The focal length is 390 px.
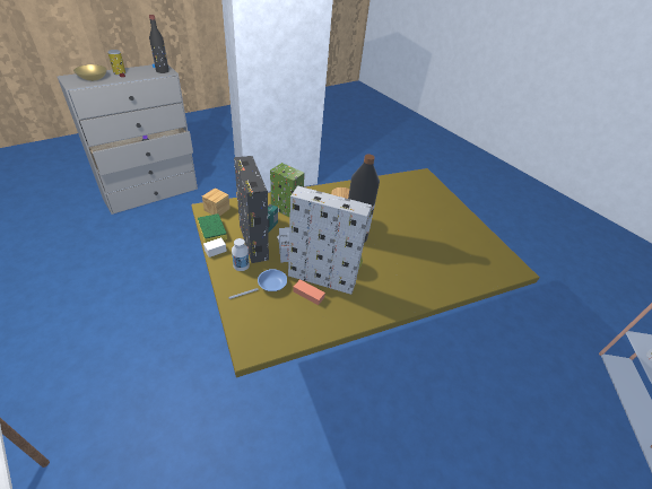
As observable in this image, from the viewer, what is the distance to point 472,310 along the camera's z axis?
2.343 metres

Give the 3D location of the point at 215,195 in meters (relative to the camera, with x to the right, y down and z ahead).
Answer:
(-0.378, -0.167, 1.342)

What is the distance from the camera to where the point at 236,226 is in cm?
133.1

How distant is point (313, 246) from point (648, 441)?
6.547 ft

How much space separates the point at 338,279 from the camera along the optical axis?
3.694 feet

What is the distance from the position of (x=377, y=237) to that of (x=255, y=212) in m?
0.466

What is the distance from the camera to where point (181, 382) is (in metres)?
1.864

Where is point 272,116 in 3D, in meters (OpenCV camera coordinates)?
(-0.358, -0.864, 2.645)

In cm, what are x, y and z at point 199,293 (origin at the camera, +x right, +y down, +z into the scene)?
(-73.0, 28.0, 226.5)

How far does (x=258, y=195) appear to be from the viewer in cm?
104.7

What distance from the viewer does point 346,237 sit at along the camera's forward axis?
39.93 inches

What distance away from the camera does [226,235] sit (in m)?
1.265

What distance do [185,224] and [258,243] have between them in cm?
171.0

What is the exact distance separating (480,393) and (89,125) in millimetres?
2605

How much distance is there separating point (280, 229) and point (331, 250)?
250mm

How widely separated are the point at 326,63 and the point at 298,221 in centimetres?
187.9

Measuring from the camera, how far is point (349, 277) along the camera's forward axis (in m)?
1.106

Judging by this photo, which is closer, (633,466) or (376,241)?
(376,241)

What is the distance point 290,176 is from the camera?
50.79 inches

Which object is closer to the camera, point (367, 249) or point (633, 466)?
point (367, 249)
